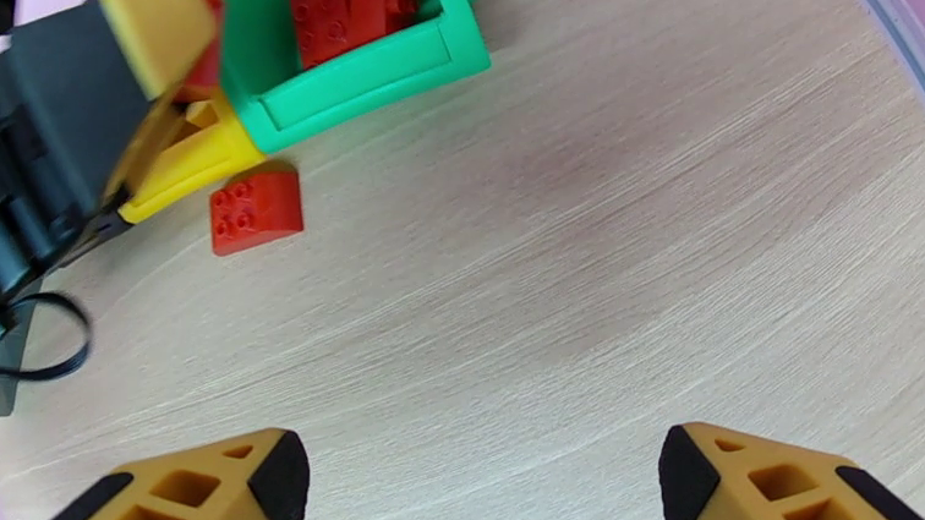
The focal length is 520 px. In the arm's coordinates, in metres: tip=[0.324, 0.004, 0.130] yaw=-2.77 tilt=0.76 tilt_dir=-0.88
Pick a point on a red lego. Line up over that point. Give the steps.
Red lego: at (257, 209)
Spot straight below the gripper: (566, 387)
Offset right in the picture ≈ -0.149 m
Offset up in the picture ≈ 0.083 m
Picture right, in the arm's axes = (cos(yaw), sin(yaw)) = (cos(-2.77), sin(-2.77)) = (-0.932, -0.363)
Picture up, in the arm's axes = (-sin(yaw), cos(yaw)) = (0.363, -0.932)
Move = offset right * picture right + offset up * picture up = -0.149 * (-0.932, -0.363) + 0.083 * (0.363, -0.932) = (0.169, -0.023) m
Goal = tip + move = (0.324, 0.004) + (0.169, -0.023) = (0.493, -0.019) m
Length of the move = sqrt(0.169^2 + (-0.023)^2) = 0.171 m
Lined up before moving (within 0.02 m)? 0.171 >= 0.02, so no
